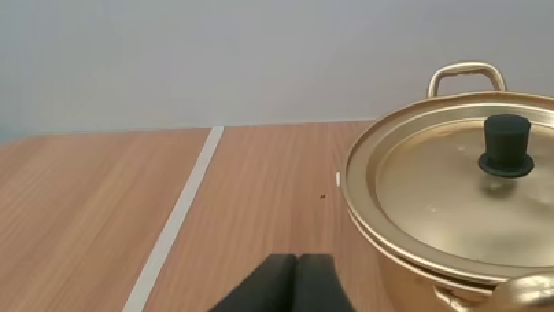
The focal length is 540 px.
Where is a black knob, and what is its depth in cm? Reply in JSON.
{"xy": [505, 146], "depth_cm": 26.3}
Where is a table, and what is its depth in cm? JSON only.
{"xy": [47, 228], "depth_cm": 37.8}
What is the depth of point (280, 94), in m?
0.482
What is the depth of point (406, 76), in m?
0.471
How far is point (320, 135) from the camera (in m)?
0.474
